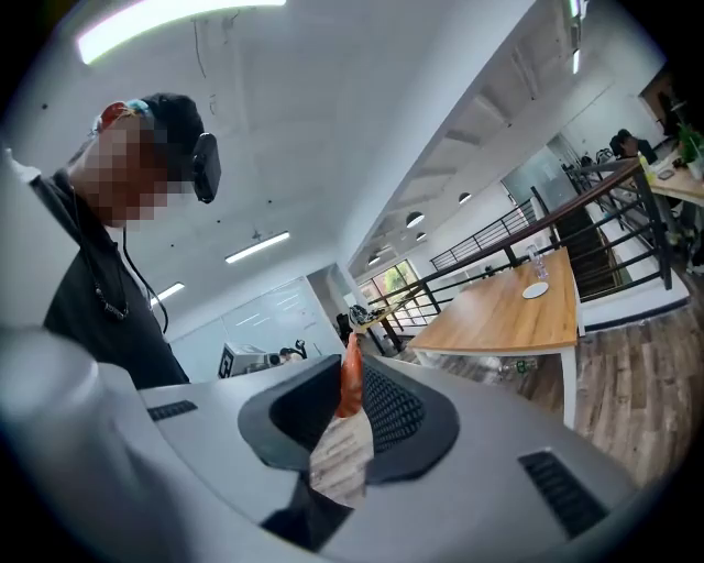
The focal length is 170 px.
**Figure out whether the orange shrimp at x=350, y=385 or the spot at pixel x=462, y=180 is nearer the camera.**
the orange shrimp at x=350, y=385

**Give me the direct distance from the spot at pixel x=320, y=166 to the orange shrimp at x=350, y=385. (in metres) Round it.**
3.3 m

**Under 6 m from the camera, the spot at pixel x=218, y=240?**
yes

